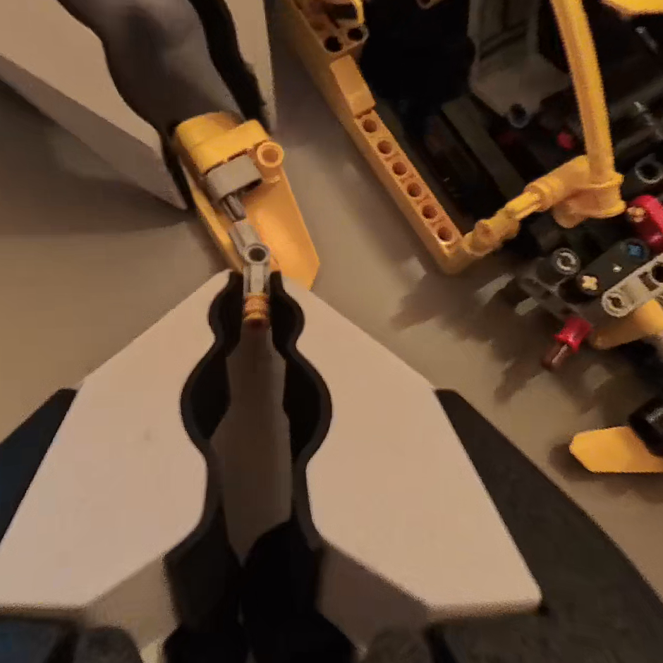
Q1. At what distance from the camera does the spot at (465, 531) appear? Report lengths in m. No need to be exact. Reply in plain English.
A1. Relative to the camera, the spot at (465, 531) sits at a depth of 0.07 m.

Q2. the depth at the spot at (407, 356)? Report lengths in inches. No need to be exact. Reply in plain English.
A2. From where the picture was taken, the spot at (407, 356) is about 7 in away.

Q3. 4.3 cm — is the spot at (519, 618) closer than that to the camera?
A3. Nope

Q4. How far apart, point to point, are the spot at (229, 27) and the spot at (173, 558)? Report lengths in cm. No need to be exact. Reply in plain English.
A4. The spot at (173, 558) lies at a distance from the spot at (229, 27) of about 13 cm.

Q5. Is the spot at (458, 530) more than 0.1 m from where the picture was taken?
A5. Nope

